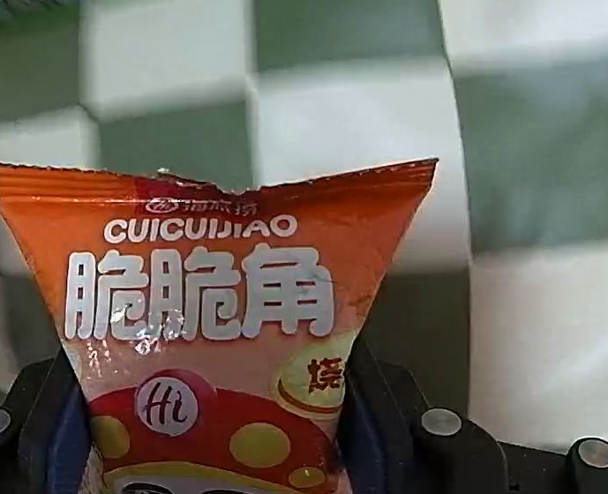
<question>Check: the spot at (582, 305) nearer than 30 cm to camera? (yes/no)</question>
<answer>Yes.</answer>
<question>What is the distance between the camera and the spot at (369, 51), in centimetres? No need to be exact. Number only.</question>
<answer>20</answer>
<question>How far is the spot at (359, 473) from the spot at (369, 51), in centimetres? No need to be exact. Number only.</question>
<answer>16</answer>
